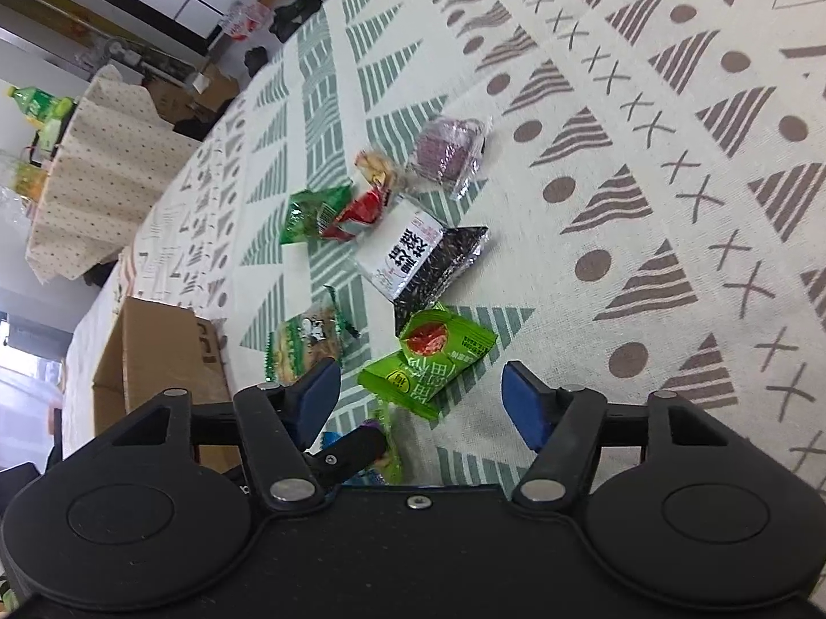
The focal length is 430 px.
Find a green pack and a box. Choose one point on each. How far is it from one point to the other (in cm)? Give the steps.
Green pack: at (440, 343), depth ≈ 19.9 cm
Box: at (157, 348), depth ≈ 30.6 cm
Gap in the image plane ≈ 23.3 cm
Depth gap = 30.6 - 19.9 = 10.7 cm
Distance = √(gap in the image plane² + depth gap²) = √(23.3² + 10.7²) = 25.6 cm
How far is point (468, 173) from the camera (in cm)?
24.2
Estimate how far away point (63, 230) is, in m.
0.756
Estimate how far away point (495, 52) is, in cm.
26.4
